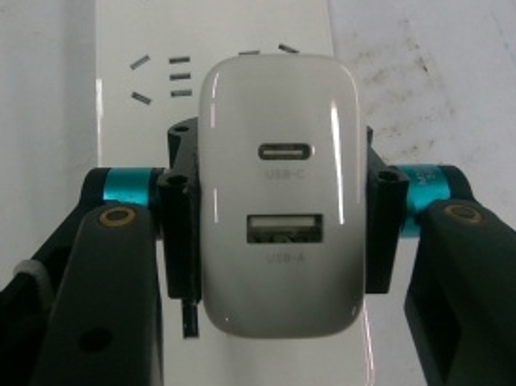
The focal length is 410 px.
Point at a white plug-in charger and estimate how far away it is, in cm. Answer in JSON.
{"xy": [281, 159], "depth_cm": 8.7}
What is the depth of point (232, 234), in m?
0.09
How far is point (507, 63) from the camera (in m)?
0.18
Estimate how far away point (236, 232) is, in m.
0.09
